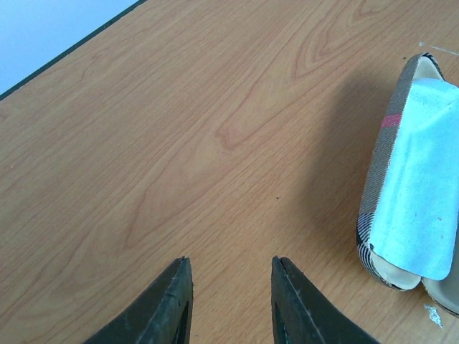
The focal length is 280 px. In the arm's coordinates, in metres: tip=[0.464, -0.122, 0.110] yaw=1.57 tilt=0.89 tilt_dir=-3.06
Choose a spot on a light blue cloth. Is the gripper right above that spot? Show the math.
Light blue cloth: at (419, 186)
Spot straight below the gripper: (247, 291)
Gap right in the image ≈ 0.116 m
Gap up in the image ≈ 0.062 m
Image right, in the arm's axes = (cos(yaw), sin(yaw)) = (cos(1.57), sin(1.57)) = (0.001, 1.000)
Image up, in the arm's axes = (-sin(yaw), cos(yaw)) = (-1.000, 0.001)
Move = gap right · image right + gap up · image up = 0.116 · (0.001, 1.000) + 0.062 · (-1.000, 0.001) = (-0.062, 0.116) m
Goal = tip + move = (0.464, -0.122) + (-0.062, 0.116) = (0.402, -0.006) m
Distance to move = √((-0.062)² + 0.116²) = 0.132 m
Lined up (within 0.02 m)? 0.132 ≥ 0.02, so no
